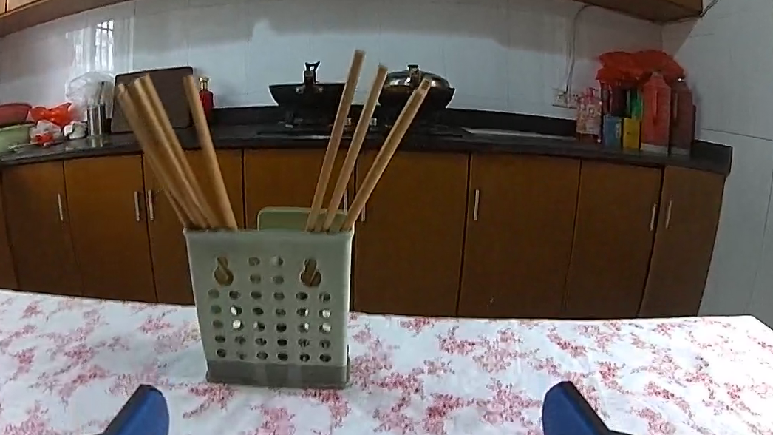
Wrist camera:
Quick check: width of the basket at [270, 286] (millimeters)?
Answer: 127 mm.
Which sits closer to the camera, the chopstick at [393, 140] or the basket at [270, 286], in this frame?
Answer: The chopstick.
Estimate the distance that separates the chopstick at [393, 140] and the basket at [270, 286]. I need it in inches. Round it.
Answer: 6 in.
